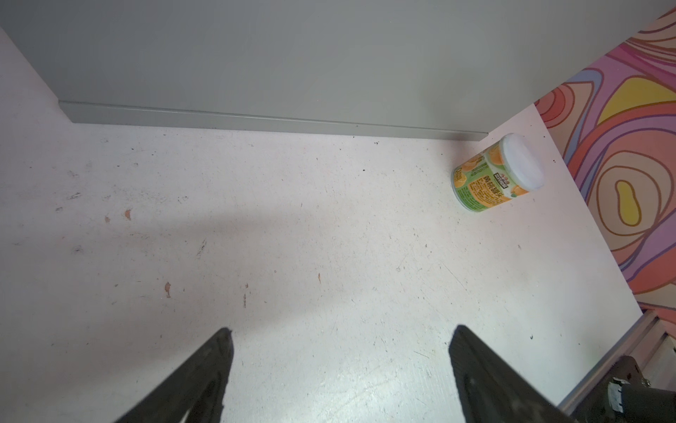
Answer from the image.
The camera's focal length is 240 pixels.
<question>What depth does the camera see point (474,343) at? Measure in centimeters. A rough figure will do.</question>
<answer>8</answer>
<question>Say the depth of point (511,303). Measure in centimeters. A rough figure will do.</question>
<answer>33</answer>
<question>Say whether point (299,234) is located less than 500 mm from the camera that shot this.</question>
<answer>yes</answer>
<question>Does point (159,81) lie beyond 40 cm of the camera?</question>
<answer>no</answer>
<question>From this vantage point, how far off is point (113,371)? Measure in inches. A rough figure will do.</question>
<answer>6</answer>
